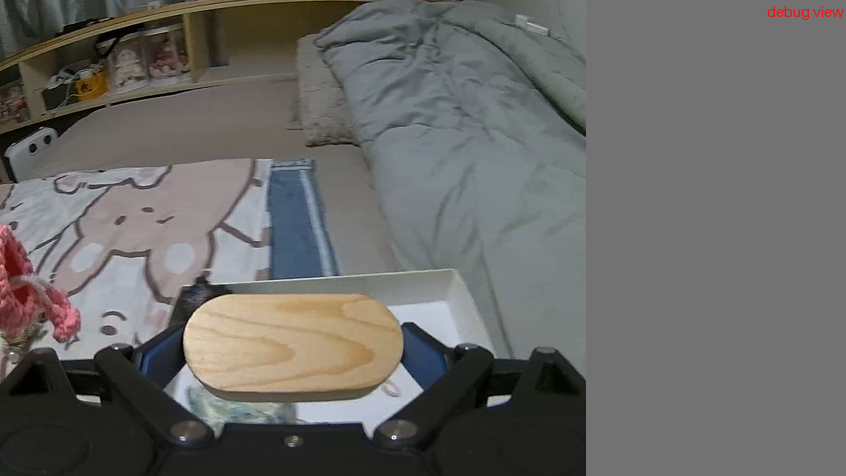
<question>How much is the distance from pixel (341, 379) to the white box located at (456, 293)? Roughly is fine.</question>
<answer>30 centimetres</answer>
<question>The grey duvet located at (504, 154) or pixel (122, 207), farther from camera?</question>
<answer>Pixel (122, 207)</answer>
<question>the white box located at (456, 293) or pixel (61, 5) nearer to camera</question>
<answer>The white box located at (456, 293)</answer>
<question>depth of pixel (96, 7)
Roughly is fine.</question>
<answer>113 centimetres</answer>
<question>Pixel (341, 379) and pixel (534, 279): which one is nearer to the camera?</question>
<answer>Pixel (341, 379)</answer>
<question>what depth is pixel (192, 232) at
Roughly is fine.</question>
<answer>53 centimetres</answer>
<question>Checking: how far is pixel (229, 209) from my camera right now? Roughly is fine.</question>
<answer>56 centimetres</answer>
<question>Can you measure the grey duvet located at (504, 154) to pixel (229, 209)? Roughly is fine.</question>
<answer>42 centimetres</answer>
